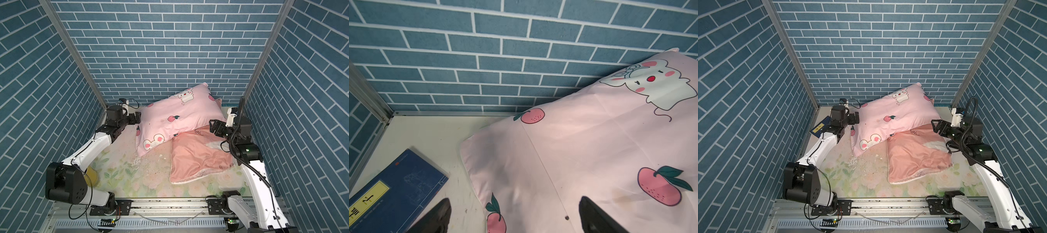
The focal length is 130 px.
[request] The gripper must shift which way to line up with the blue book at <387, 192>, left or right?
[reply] left
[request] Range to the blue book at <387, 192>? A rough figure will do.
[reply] around 28cm
